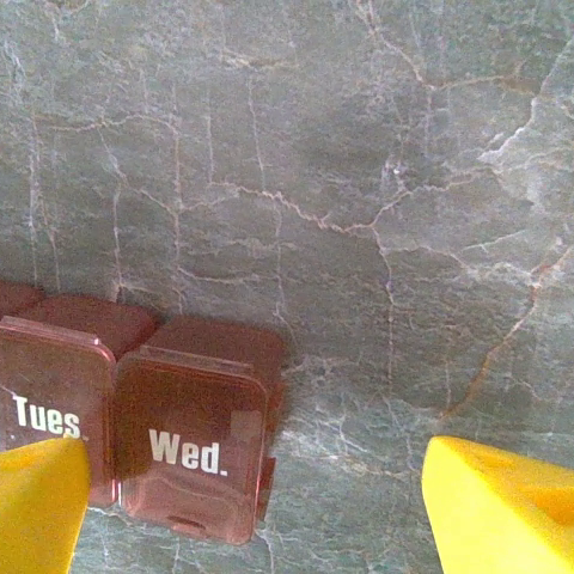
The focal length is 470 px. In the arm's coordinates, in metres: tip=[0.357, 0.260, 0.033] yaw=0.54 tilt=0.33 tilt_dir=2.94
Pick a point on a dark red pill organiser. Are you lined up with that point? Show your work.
Dark red pill organiser: at (200, 388)
Spot straight below the gripper: (256, 458)
Error right in the image ≈ -0.008 m
Error up in the image ≈ 0.020 m
Image right, in the arm's axes = (cos(yaw), sin(yaw)) = (cos(0.54), sin(0.54)) = (0.858, 0.514)
Image up, in the arm's axes = (-sin(yaw), cos(yaw)) = (-0.514, 0.858)
Move = error right × image right + error up × image up = -0.008 × (0.858, 0.514) + 0.020 × (-0.514, 0.858) = (-0.017, 0.013) m
New position = tip + move = (0.357, 0.260) + (-0.017, 0.013) = (0.340, 0.273) m
Distance to move = √((-0.017)² + 0.013²) = 0.021 m
Lined up (within 0.02 m)? 0.021 ≥ 0.02, so no
